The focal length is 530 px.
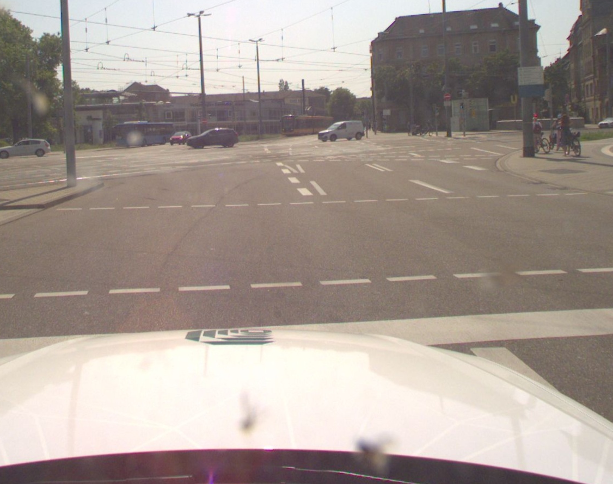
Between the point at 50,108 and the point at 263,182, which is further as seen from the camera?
the point at 50,108

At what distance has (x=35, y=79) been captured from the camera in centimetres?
6075

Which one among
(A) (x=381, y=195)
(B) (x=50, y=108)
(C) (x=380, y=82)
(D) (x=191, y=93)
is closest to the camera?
(A) (x=381, y=195)

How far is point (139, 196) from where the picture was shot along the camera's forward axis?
12.5m

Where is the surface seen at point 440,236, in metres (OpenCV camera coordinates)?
(1.80, -0.11, 7.93)

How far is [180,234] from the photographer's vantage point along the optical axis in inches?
307

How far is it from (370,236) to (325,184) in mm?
7286

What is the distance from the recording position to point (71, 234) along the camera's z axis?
7.71m

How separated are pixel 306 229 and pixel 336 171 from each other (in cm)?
1076

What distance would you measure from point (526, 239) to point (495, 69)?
7642cm

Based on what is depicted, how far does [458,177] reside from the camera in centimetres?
1693

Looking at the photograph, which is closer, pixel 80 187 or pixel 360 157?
pixel 80 187

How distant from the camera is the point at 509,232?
27.3 ft

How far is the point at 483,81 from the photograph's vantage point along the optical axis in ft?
262

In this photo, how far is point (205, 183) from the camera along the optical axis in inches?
605

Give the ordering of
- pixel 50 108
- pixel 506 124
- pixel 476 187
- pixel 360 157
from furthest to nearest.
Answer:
pixel 506 124 → pixel 50 108 → pixel 360 157 → pixel 476 187

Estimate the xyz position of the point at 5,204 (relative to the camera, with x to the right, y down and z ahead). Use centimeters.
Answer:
(-628, -68, 1024)

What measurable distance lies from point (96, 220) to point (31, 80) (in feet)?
206

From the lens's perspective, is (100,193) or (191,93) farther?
(191,93)

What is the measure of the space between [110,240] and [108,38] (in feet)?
56.2

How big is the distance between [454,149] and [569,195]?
59.4 ft

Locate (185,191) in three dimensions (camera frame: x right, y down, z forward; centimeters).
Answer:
(-316, -122, 1336)

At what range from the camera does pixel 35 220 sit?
8854 millimetres
